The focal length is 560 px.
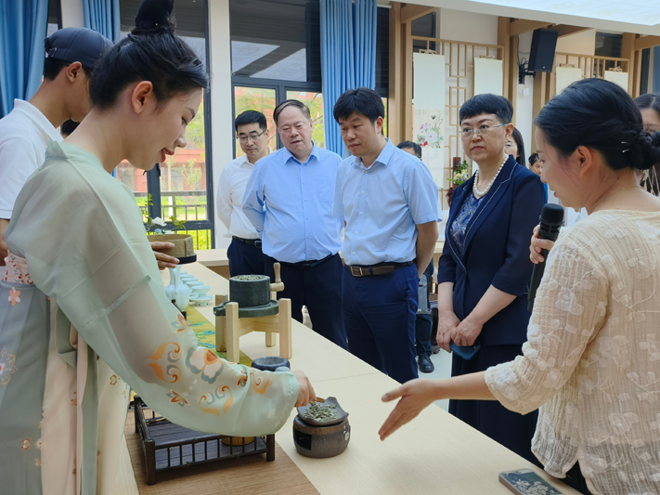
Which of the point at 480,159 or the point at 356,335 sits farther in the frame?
the point at 356,335

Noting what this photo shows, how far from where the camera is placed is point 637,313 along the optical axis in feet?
3.36

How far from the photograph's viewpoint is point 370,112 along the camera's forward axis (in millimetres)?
2816

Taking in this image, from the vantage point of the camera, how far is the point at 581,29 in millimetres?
7486

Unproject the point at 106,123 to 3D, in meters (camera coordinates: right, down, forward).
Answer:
(-0.38, -0.21, 0.96)

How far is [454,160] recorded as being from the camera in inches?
288

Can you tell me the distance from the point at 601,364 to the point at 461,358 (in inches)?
46.2

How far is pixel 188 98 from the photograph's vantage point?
1010 mm

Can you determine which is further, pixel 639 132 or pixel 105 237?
pixel 639 132

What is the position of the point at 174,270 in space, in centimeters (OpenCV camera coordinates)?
(-71, 11, 255)

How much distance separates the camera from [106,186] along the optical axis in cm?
85

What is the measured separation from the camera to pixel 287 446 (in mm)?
1304

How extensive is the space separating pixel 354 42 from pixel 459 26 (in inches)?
66.1

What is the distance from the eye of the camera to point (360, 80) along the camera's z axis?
22.2 feet

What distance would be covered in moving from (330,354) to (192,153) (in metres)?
4.88

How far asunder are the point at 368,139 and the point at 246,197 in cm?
111

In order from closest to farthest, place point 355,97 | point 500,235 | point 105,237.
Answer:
point 105,237, point 500,235, point 355,97

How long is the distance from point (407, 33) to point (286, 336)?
5.92 meters

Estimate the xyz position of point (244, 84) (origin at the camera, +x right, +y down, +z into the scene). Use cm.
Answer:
(-98, -188, 645)

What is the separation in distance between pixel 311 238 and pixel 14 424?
2.56m

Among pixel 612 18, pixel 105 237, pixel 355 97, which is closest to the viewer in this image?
pixel 105 237

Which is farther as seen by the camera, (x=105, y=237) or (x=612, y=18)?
(x=612, y=18)

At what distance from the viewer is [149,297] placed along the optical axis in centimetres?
85
